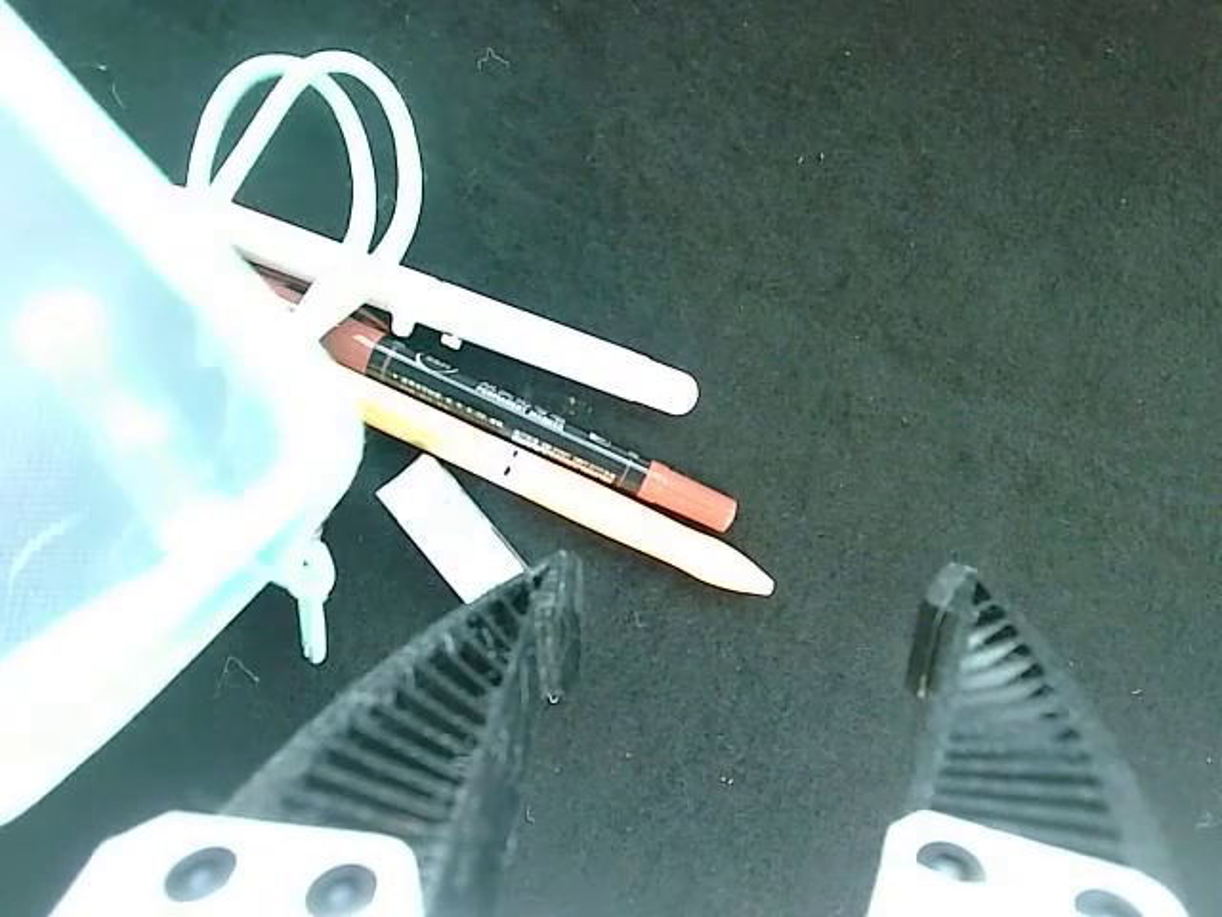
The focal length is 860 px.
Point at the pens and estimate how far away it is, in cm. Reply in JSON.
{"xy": [537, 436], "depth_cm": 22.3}
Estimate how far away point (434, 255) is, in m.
0.24
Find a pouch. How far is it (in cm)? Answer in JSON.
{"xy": [115, 440], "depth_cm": 22.1}
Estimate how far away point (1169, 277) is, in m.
0.26
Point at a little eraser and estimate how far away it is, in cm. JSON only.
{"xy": [449, 526], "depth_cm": 21.8}
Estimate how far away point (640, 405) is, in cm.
23.8
